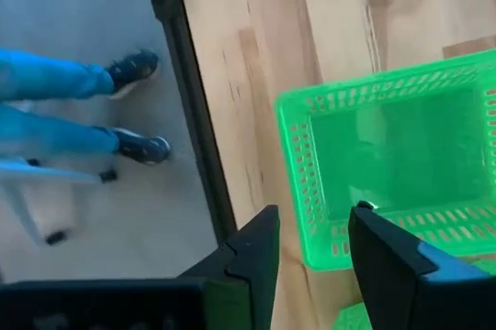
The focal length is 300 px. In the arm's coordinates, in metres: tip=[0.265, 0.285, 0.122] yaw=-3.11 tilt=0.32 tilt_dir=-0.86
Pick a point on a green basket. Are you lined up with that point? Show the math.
Green basket: pixel (420, 156)
Going straight down, the gripper lands at: (334, 171)
Offset right in the image ≈ 0.063 m
Offset up in the image ≈ 0.013 m
Image right, in the arm's axes = (cos(yaw), sin(yaw)) = (cos(-3.11), sin(-3.11)) = (-1.000, -0.032)
Image up, in the arm's axes = (-sin(yaw), cos(yaw)) = (0.032, -1.000)
Move = offset right × image right + offset up × image up = 0.063 × (-1.000, -0.032) + 0.013 × (0.032, -1.000) = (-0.063, -0.015) m
Target = tip + move = (0.265, 0.285) + (-0.063, -0.015) = (0.202, 0.270) m
Distance to move = √((-0.063)² + (-0.015)²) = 0.065 m
Lined up (within 0.02 m)? 0.065 ≥ 0.02, so no
